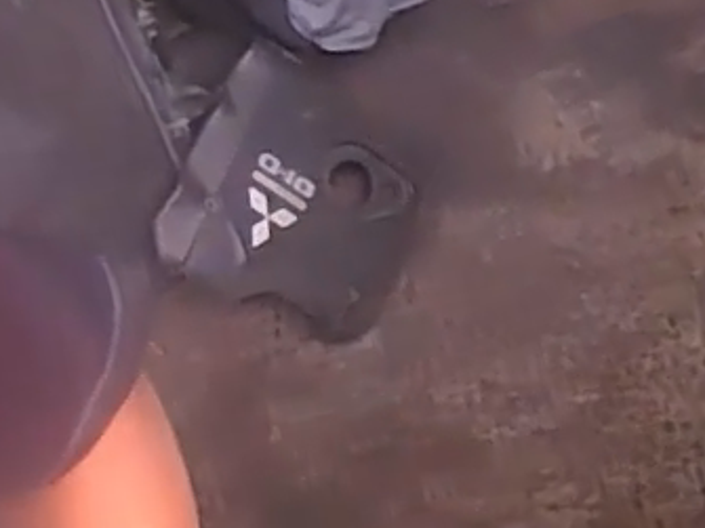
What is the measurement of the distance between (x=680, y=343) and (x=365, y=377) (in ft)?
1.62

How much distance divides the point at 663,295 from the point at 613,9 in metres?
0.59

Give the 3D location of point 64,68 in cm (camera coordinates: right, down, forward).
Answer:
(-37.4, -25.4, 152.1)

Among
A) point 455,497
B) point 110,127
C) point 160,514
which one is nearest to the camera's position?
point 160,514

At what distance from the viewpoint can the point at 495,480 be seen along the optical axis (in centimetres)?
174.2

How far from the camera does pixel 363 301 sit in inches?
71.27

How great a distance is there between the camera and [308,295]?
173.4 cm

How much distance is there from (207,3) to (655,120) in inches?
31.23

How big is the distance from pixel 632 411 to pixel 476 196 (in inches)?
15.83

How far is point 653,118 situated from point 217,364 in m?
0.87

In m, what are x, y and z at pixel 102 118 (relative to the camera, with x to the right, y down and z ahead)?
(-0.332, -0.192, 1.561)

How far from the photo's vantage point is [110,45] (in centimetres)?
152.0

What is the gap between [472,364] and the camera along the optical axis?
1797 millimetres

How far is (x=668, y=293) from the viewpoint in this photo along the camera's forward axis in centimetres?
192.7

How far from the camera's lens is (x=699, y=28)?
2173mm

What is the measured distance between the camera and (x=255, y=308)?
1.75m

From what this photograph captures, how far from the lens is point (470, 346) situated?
181.1cm

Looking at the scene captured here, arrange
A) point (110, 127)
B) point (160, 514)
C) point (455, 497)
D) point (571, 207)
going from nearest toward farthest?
1. point (160, 514)
2. point (110, 127)
3. point (455, 497)
4. point (571, 207)

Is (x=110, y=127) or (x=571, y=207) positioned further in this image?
(x=571, y=207)

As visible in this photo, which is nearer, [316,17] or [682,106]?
[316,17]

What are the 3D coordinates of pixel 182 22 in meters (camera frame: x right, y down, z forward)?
(-0.283, -0.402, 1.952)

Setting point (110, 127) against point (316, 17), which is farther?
point (316, 17)

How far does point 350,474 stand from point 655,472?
0.44 meters
